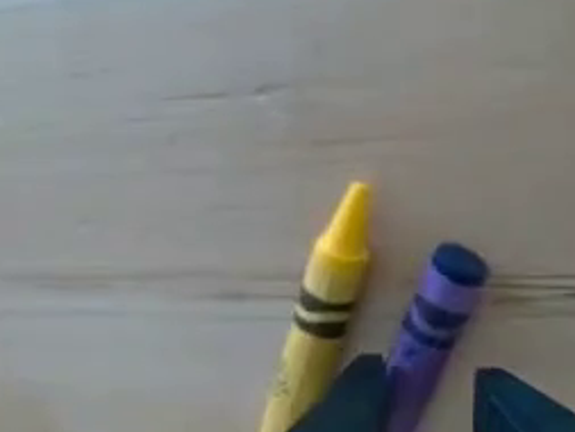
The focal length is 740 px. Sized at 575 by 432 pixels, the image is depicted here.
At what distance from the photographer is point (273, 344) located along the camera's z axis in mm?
123

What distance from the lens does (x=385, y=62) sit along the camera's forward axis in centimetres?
10.2

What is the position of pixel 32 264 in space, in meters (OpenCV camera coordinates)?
(-0.044, 0.009, 0.134)

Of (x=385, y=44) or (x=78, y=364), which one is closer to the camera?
(x=385, y=44)

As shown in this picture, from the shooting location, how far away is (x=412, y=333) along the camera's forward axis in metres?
0.108

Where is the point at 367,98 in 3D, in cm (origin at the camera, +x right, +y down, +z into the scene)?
(1.2, -1.6, 10.4)

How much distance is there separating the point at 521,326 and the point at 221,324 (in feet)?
0.162

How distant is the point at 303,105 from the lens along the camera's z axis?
0.108 metres

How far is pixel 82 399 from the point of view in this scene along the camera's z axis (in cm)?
14.1

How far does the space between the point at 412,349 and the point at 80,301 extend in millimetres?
60

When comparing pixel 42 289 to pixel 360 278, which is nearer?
pixel 360 278

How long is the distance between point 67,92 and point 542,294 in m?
0.079

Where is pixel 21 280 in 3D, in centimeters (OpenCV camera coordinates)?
(-4.6, 1.2, 13.6)

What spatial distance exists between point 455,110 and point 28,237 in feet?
0.251

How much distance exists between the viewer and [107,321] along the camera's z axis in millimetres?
133

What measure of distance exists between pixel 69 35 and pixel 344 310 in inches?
2.31

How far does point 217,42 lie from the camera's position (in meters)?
0.109

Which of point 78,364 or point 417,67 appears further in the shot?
point 78,364

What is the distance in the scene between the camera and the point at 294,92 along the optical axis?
0.108 m

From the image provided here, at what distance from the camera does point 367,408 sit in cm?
8.5

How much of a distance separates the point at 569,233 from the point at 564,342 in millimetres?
17
